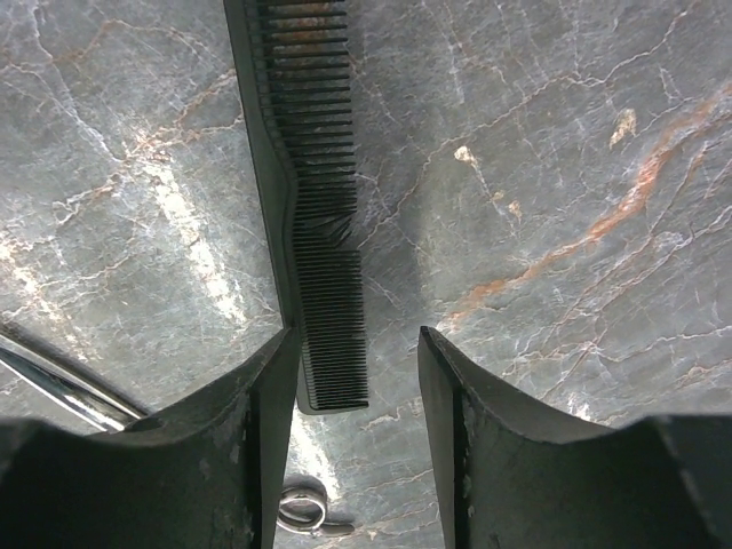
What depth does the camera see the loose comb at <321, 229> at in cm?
14
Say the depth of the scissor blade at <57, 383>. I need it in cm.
16
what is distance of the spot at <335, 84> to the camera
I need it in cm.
12
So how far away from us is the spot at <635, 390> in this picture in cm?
19
